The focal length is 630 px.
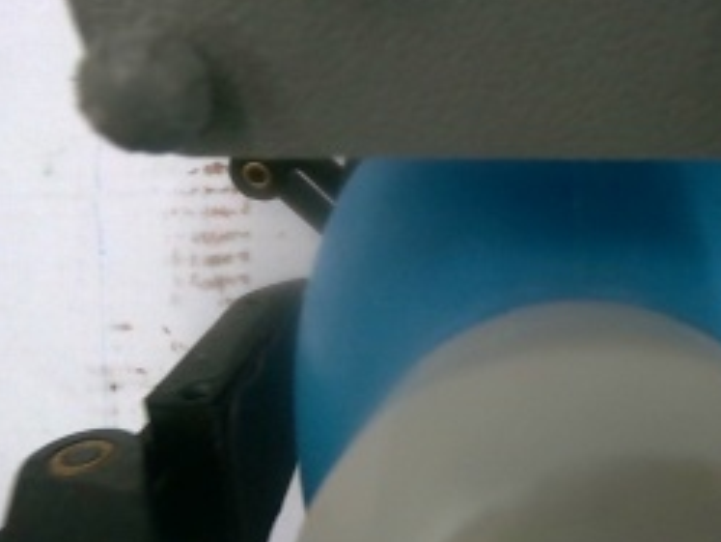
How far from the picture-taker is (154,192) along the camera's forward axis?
0.329m

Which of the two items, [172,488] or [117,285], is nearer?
[172,488]

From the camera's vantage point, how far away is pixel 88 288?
0.339m

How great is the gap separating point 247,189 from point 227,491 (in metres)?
0.046

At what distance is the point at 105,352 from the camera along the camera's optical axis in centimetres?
34.0

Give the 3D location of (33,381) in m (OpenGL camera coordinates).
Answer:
(-0.167, -0.057, -0.349)

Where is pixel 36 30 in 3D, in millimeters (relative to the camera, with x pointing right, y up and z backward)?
(-157, 118, -334)

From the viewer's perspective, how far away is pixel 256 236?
0.321 m

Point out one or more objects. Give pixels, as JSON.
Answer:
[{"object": "white cap", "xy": [615, 468]}]

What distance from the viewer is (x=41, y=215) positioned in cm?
34.1

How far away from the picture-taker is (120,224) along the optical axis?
33.4cm

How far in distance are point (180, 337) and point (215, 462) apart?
0.821 feet

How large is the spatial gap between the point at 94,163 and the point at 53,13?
0.075 metres

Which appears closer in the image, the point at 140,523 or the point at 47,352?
the point at 140,523

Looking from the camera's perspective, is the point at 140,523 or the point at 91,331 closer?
the point at 140,523

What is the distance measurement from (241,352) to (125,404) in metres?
0.260

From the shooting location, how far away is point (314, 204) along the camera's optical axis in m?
0.109

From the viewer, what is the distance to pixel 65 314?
1.125 ft
